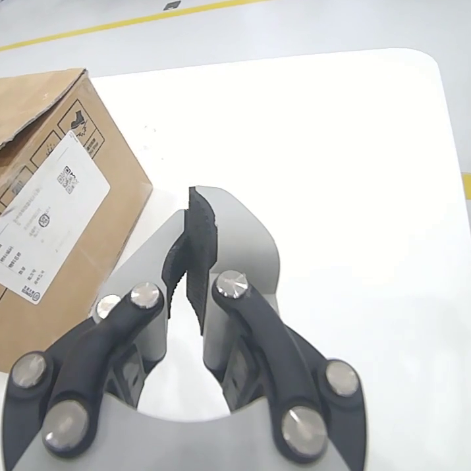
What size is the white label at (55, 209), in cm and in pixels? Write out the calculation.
True size ≈ 12.5 cm
Endpoints: (0, 282), (93, 161)
Size in pixels = √((93 − 0)² + (282 − 161)²) = 153 px
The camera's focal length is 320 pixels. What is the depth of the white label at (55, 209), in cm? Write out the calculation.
Distance from the camera = focal length × true size / size in pixels = 320 × 12.5 / 153 = 26.1 cm
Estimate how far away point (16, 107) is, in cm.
26.3
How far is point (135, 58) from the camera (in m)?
1.892
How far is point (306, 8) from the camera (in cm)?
166.1
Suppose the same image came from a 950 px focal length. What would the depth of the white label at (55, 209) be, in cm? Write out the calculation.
Distance from the camera = focal length × true size / size in pixels = 950 × 12.5 / 153 = 77.6 cm
